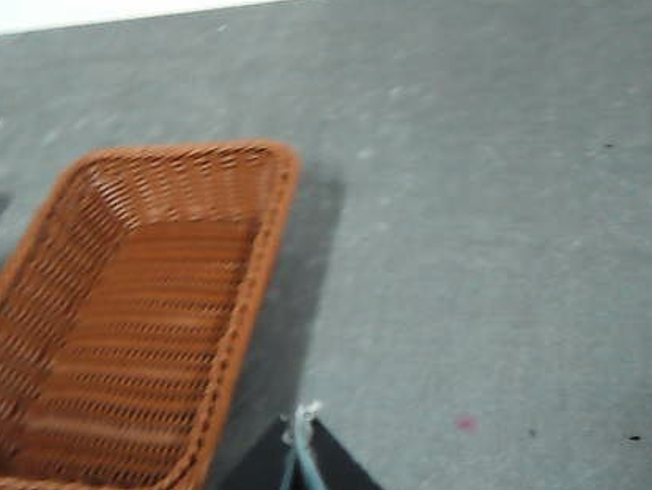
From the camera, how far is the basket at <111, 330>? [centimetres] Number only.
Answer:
49.6
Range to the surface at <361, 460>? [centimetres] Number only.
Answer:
40.1
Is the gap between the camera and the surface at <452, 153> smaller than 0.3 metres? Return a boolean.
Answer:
false
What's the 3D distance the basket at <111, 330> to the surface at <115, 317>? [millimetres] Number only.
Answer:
12
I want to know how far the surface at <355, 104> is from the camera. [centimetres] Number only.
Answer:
63.6
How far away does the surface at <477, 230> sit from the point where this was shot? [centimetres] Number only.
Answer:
50.6
